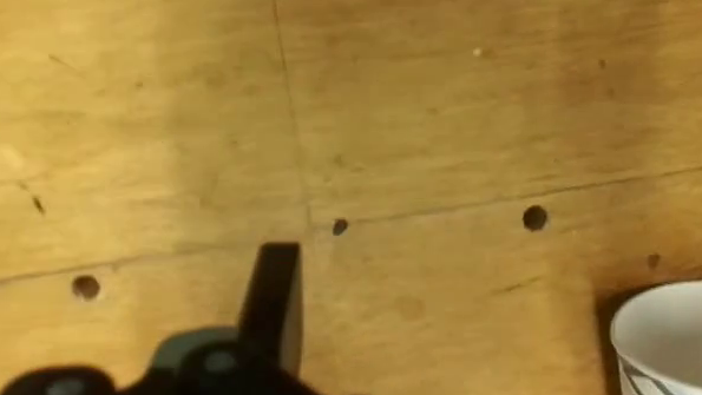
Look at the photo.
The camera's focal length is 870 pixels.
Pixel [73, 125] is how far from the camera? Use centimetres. 28.8
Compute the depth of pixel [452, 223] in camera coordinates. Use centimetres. 30.8
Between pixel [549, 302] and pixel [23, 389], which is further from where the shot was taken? pixel [549, 302]
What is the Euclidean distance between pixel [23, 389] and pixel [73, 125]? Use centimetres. 19.2
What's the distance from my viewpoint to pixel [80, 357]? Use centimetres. 31.3
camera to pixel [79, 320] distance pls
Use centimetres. 30.9
